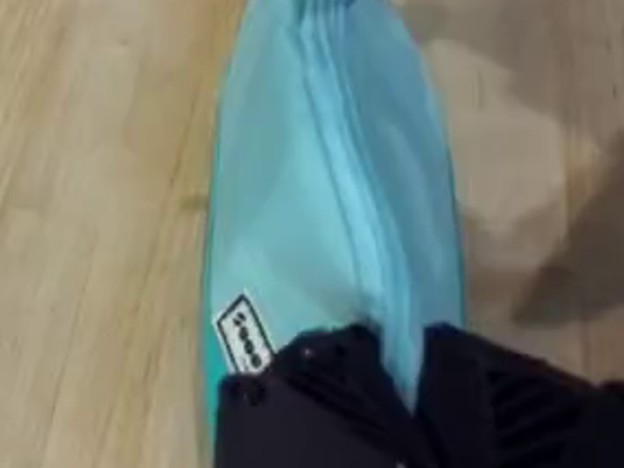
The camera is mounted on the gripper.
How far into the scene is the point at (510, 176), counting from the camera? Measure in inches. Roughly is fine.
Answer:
13 in
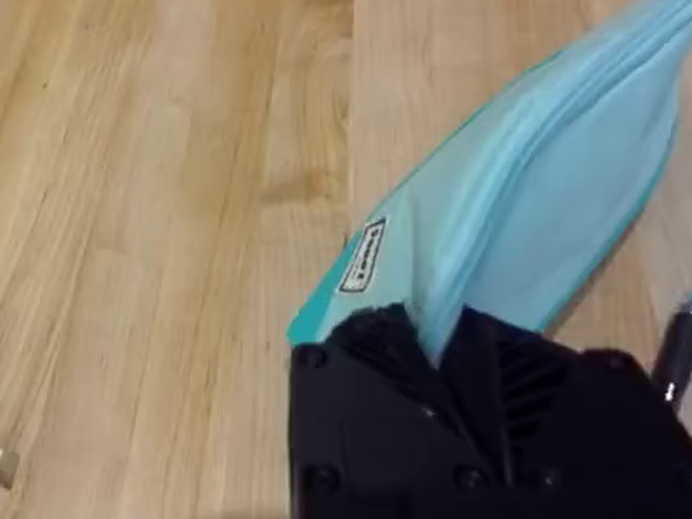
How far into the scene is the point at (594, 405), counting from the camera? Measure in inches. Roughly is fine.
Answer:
5 in
